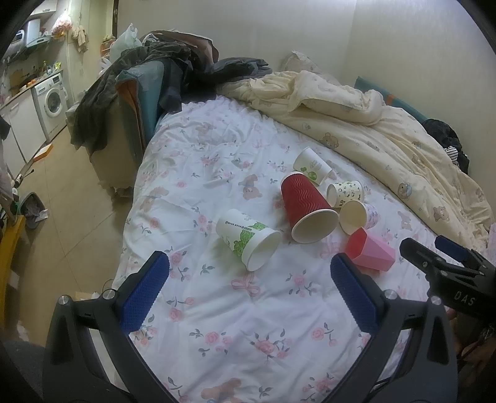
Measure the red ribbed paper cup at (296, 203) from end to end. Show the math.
Real span ~ 13.2 cm
Edge pixels: (281, 184), (324, 237)
Apparent span = sqrt((324 - 281)**2 + (237 - 184)**2) = 68 px
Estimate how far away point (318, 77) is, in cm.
59.3
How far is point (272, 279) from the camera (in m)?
0.274
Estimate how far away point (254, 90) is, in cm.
69.0
